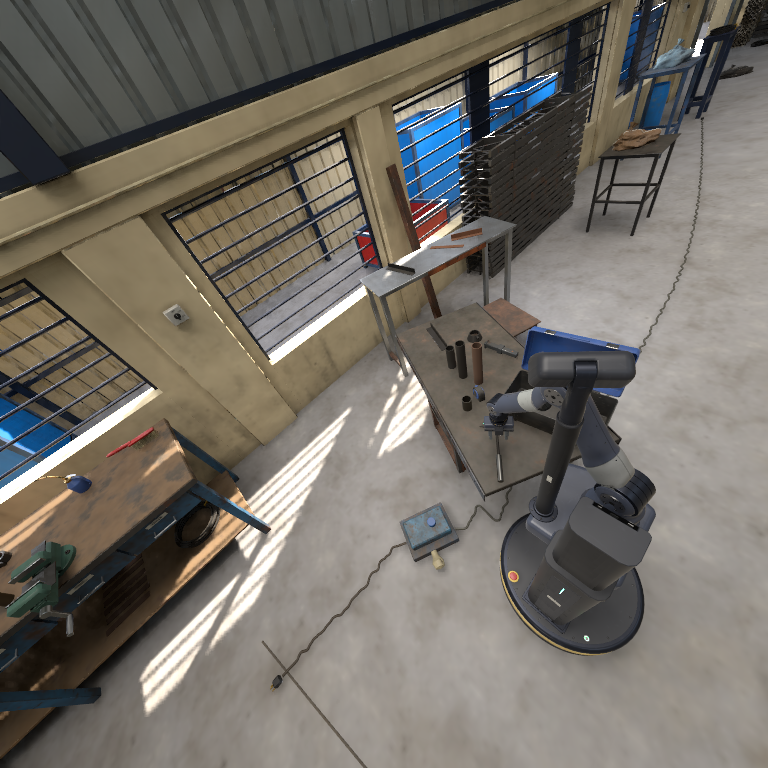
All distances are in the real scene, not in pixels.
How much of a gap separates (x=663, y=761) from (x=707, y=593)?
27.66 inches

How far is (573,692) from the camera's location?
1342 millimetres

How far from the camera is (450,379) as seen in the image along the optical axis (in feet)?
5.562

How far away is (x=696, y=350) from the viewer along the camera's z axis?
2.295 meters

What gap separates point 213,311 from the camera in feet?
6.716

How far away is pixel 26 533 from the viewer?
5.501ft

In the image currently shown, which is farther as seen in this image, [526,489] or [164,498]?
[526,489]

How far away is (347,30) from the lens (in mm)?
2043

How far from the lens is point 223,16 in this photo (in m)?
1.631

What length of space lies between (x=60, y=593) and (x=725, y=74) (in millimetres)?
12116

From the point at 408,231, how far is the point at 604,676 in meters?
3.138

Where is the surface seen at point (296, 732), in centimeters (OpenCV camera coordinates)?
(-43.0, 171.1, 148.6)

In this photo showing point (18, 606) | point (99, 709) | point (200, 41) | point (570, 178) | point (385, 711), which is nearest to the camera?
point (18, 606)

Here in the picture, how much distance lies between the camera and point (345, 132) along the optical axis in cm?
230.4

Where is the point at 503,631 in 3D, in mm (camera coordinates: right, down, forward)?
(605, 1254, 1534)

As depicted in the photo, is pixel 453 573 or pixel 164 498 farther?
pixel 453 573

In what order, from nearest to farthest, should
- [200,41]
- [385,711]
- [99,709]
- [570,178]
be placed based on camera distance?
[385,711], [200,41], [99,709], [570,178]

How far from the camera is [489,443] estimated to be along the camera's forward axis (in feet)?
4.523

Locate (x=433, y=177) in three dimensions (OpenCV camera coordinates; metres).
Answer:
(0.773, -3.226, 4.730)

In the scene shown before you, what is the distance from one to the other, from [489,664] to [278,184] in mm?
5539

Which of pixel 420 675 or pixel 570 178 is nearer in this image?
pixel 420 675

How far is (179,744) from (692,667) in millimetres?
2488

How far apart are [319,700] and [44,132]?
3.039 metres
